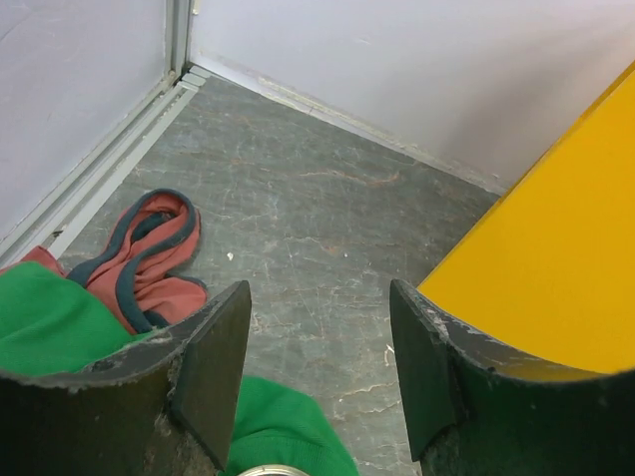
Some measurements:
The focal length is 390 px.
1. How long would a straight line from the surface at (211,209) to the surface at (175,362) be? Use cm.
41.4 cm
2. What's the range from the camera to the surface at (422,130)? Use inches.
25.8 in
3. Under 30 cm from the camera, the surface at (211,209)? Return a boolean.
False
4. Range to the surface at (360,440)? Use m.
0.361 m
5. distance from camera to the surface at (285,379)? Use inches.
14.8 in
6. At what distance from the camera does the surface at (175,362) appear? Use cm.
7.6 cm
